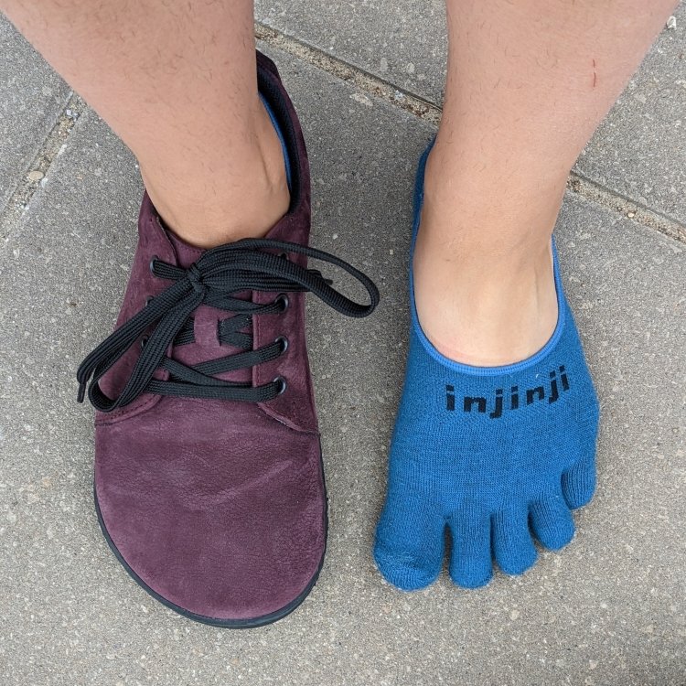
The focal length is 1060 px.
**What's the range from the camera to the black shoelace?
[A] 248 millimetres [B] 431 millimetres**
B

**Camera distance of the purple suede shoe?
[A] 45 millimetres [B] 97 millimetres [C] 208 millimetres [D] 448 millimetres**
D

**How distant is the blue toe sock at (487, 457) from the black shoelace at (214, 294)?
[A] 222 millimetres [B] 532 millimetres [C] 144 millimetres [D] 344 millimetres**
C

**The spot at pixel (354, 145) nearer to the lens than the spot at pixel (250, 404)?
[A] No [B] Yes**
A

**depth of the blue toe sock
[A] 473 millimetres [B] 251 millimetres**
A

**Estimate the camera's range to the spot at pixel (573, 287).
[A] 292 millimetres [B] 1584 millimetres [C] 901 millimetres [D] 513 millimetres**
D

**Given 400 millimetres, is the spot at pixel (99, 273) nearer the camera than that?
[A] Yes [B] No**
B

